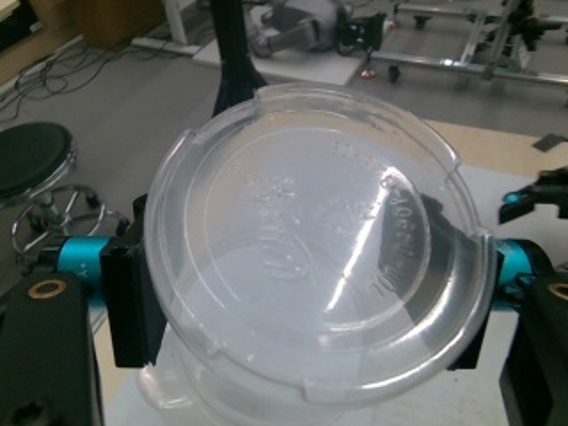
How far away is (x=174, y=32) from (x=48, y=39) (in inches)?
35.10

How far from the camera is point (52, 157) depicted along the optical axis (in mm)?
974

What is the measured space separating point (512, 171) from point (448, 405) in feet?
1.189

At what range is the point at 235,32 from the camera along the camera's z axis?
1277 millimetres

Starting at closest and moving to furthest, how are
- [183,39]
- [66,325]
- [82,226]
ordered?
[66,325], [82,226], [183,39]

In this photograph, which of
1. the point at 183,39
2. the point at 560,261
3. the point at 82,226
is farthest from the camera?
the point at 183,39

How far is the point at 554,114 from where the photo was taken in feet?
5.363

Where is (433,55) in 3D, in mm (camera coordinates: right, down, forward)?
(725, -766, 1943)

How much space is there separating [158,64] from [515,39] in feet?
5.738

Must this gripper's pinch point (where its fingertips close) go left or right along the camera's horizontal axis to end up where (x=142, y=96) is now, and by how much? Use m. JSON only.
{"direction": "left", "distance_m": 0.741}

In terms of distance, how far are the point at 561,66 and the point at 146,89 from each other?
1.984 metres

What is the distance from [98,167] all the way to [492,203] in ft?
5.060

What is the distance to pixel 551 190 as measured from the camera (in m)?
0.427

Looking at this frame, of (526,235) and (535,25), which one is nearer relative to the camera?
(526,235)

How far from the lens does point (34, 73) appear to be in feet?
7.229

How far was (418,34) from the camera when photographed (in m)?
2.096

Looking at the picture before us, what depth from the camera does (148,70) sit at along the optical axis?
214.0cm

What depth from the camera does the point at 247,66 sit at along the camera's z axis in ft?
4.499

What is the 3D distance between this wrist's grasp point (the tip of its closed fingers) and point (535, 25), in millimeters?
1927

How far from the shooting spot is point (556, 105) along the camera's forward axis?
167.4cm

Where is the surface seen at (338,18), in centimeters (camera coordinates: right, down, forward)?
(25.9, -94.7, 190.0)

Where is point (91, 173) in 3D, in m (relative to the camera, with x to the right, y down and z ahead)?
(-0.831, -0.173, 1.591)

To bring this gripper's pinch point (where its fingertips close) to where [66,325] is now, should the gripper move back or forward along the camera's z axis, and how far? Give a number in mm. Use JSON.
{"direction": "back", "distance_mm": 54}

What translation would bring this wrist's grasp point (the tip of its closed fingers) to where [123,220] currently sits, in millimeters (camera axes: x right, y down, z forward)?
(-583, 21, 1238)

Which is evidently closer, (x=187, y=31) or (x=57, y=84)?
(x=57, y=84)

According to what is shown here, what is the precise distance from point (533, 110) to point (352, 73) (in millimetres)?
761

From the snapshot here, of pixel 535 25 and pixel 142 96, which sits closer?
pixel 535 25
